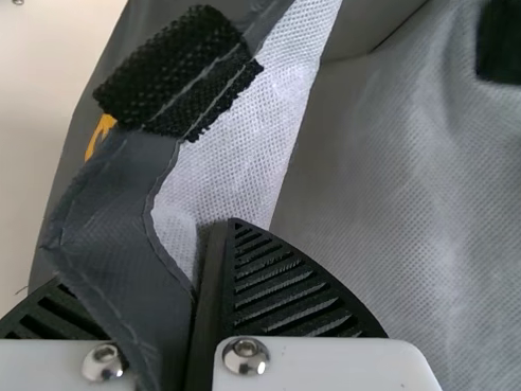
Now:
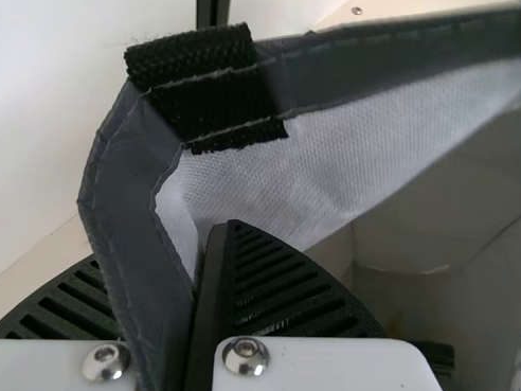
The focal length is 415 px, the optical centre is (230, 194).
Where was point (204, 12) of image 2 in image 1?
out of view
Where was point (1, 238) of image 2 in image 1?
out of view
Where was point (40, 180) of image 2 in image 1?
out of view
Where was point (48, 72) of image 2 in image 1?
out of view
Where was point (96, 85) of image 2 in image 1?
out of view
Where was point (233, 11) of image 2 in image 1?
out of view
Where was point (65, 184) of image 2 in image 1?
out of view
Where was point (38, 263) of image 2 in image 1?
out of view
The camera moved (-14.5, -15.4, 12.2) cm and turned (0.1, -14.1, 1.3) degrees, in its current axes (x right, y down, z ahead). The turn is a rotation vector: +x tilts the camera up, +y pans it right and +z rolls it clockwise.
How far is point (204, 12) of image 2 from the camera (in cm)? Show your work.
Match in image 1: out of view, so can't triangulate
Depth ≈ 34.3 cm
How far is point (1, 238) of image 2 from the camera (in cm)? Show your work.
Match in image 1: out of view, so can't triangulate
Depth ≈ 36.2 cm
